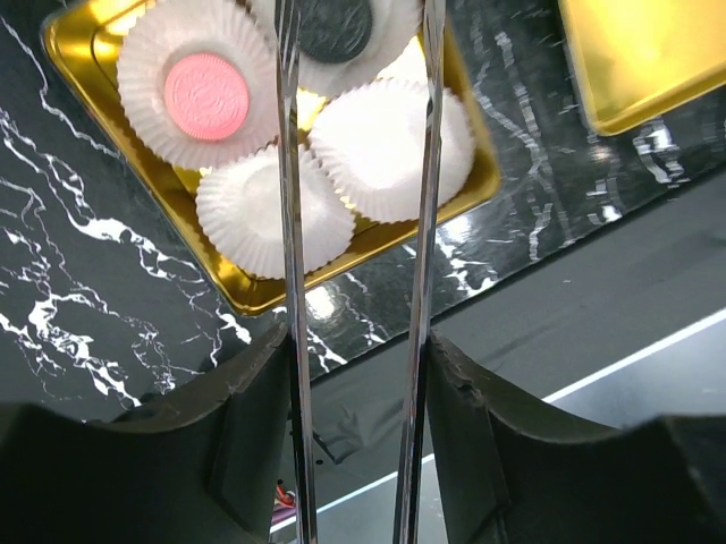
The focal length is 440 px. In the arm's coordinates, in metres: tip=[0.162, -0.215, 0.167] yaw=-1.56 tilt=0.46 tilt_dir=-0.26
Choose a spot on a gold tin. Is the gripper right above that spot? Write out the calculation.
Gold tin: pixel (84, 36)
Going straight down, the gripper lands at: (332, 220)
Offset right in the picture ≈ -0.116 m
Offset up in the picture ≈ 0.095 m
Picture right, in the arm's axes = (cos(yaw), sin(yaw)) = (cos(-1.56), sin(-1.56)) = (0.011, -1.000)
Picture up, in the arm's axes = (-sin(yaw), cos(yaw)) = (1.000, 0.011)
Move = offset right × picture right + offset up × picture up = -0.116 × (0.011, -1.000) + 0.095 × (1.000, 0.011) = (0.094, 0.117) m
New position = tip + move = (0.162, -0.215) + (0.094, 0.117) = (0.256, -0.098) m
Length of the move = √(0.094² + 0.117²) = 0.150 m
Lined up (within 0.02 m)? 0.150 ≥ 0.02, so no
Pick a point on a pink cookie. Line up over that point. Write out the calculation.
Pink cookie: pixel (205, 90)
Going straight down, the gripper lands at: (332, 220)
Offset right in the picture ≈ -0.067 m
Offset up in the picture ≈ 0.072 m
Picture right, in the arm's axes = (cos(yaw), sin(yaw)) = (cos(-1.56), sin(-1.56)) = (0.011, -1.000)
Picture up, in the arm's axes = (-sin(yaw), cos(yaw)) = (1.000, 0.011)
Move = offset right × picture right + offset up × picture up = -0.067 × (0.011, -1.000) + 0.072 × (1.000, 0.011) = (0.071, 0.068) m
New position = tip + move = (0.162, -0.215) + (0.071, 0.068) = (0.233, -0.147) m
Length of the move = √(0.071² + 0.068²) = 0.098 m
Lined up before moving (within 0.02 m)? 0.098 ≥ 0.02, so no
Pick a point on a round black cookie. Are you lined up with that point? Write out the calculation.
Round black cookie: pixel (336, 27)
Going straight down, the gripper lands at: (332, 220)
Offset right in the picture ≈ 0.004 m
Offset up in the picture ≈ 0.103 m
Picture right, in the arm's axes = (cos(yaw), sin(yaw)) = (cos(-1.56), sin(-1.56)) = (0.011, -1.000)
Picture up, in the arm's axes = (-sin(yaw), cos(yaw)) = (1.000, 0.011)
Move = offset right × picture right + offset up × picture up = 0.004 × (0.011, -1.000) + 0.103 × (1.000, 0.011) = (0.103, -0.003) m
New position = tip + move = (0.162, -0.215) + (0.103, -0.003) = (0.265, -0.218) m
Length of the move = √(0.103² + (-0.003)²) = 0.103 m
Lined up (within 0.02 m)? 0.103 ≥ 0.02, so no
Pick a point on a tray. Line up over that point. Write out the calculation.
Tray: pixel (647, 57)
Going straight down, the gripper lands at: (332, 220)
Offset right in the picture ≈ 0.199 m
Offset up in the picture ≈ 0.094 m
Picture right, in the arm's axes = (cos(yaw), sin(yaw)) = (cos(-1.56), sin(-1.56)) = (0.011, -1.000)
Picture up, in the arm's axes = (-sin(yaw), cos(yaw)) = (1.000, 0.011)
Move = offset right × picture right + offset up × picture up = 0.199 × (0.011, -1.000) + 0.094 × (1.000, 0.011) = (0.096, -0.198) m
New position = tip + move = (0.162, -0.215) + (0.096, -0.198) = (0.258, -0.413) m
Length of the move = √(0.096² + (-0.198)²) = 0.220 m
Lined up before moving (within 0.02 m)? 0.220 ≥ 0.02, so no
